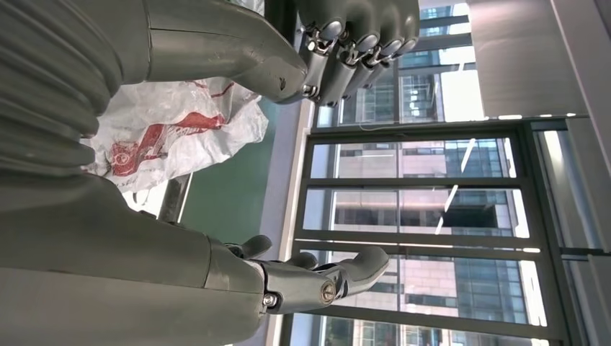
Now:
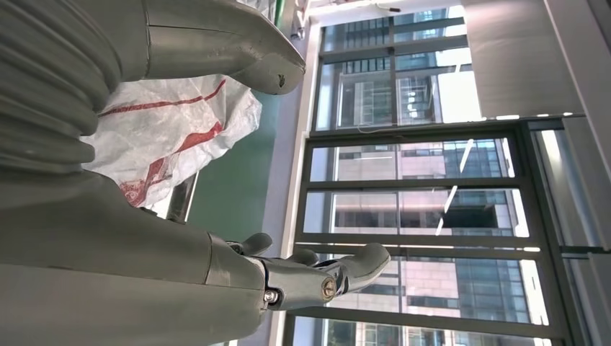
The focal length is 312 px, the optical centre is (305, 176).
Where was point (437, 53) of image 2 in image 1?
[441, 51]
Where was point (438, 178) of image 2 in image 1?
[439, 177]
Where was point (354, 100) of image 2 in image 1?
[356, 97]
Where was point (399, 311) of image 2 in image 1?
[397, 309]
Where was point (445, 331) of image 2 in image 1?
[443, 330]
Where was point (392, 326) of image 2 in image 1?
[389, 324]
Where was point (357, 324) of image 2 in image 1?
[355, 321]
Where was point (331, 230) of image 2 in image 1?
[331, 227]
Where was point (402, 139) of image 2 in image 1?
[403, 137]
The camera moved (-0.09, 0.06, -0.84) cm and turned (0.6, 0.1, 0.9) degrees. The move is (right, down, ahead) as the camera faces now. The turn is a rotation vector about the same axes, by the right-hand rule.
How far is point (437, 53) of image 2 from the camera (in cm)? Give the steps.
In image 1: (441, 51)
Lens distortion: small
Corrected for the turn = (441, 51) rotated by (-0.6, -0.1, -0.9) degrees = (438, 53)
Disparity in x = 438 - 437 = 1 px, too small to triangulate
Estimated depth ~ 336.8 cm
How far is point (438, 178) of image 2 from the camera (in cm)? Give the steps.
In image 1: (439, 177)
Lens distortion: small
Corrected for the turn = (439, 177) rotated by (-0.6, -0.1, -0.9) degrees = (438, 178)
Disparity in x = 438 - 438 = 0 px, too small to triangulate
Estimated depth ~ 292.7 cm
